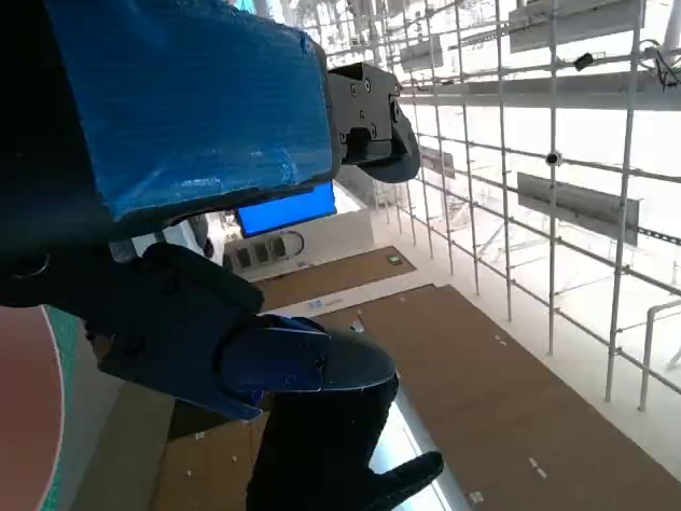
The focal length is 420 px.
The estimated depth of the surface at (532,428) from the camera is two hundred thirty centimetres.
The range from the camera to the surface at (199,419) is two hundred sixty-six centimetres.
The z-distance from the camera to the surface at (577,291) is three hundred sixteen centimetres.
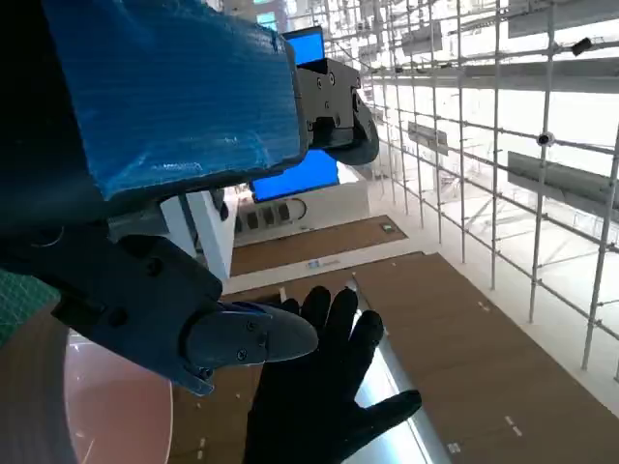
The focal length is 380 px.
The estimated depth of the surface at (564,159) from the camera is two hundred seventy-six centimetres.
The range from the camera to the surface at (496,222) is three hundred sixty-one centimetres.
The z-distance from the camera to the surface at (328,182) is one hundred forty-seven centimetres.
